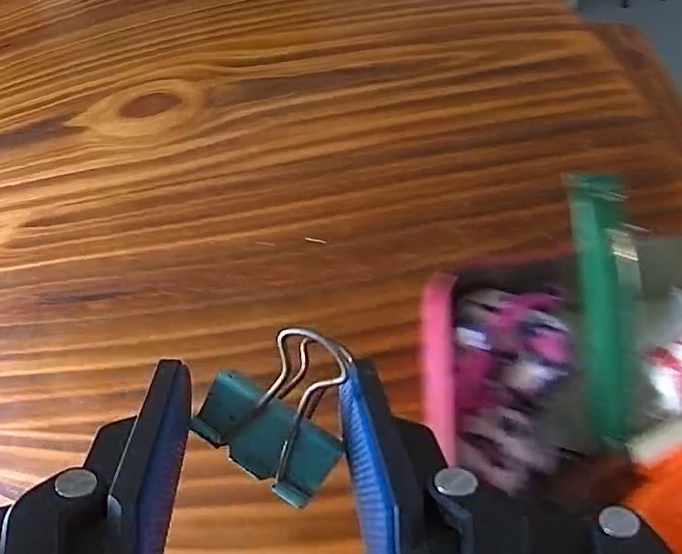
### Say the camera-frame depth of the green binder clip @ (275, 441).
Approximately 11.6 centimeters

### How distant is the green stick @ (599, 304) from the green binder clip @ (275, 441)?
Approximately 13.2 centimeters

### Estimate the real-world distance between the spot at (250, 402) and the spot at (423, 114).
Approximately 25.2 centimeters

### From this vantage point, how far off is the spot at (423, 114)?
Approximately 32.6 centimeters

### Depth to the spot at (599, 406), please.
Approximately 19.0 centimeters

